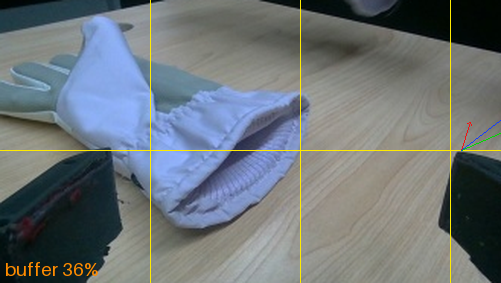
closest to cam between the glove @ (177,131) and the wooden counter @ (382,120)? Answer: the glove
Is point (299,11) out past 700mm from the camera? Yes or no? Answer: no
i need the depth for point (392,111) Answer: roughly 260mm
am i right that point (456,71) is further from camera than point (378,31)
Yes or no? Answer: no
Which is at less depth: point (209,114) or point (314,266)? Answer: point (314,266)
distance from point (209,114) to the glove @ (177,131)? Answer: roughly 20mm
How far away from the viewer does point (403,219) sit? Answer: roughly 170mm
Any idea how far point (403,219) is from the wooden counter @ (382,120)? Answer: roughly 100mm
